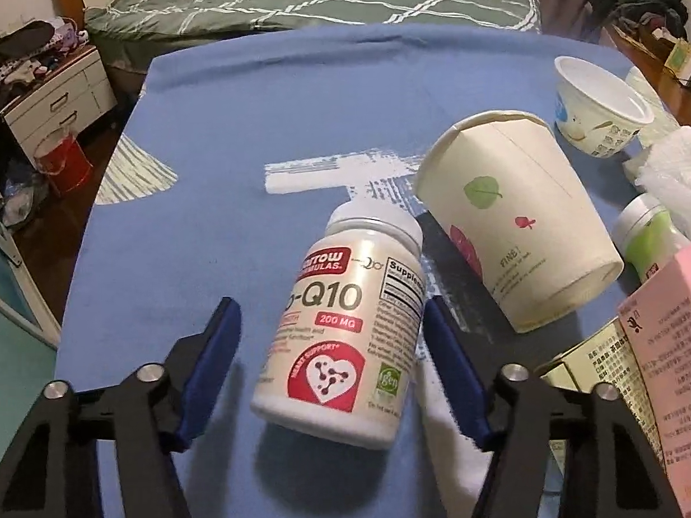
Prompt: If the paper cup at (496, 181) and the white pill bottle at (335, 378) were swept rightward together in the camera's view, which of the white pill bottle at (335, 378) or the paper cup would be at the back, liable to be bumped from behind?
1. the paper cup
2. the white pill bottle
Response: 2.

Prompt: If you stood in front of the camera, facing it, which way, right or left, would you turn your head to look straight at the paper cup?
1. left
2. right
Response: 1.

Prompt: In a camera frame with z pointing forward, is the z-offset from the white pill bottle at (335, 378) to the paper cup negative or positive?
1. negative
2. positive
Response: 2.

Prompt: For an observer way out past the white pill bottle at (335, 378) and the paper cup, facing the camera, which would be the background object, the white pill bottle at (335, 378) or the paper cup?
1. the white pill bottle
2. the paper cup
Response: 1.

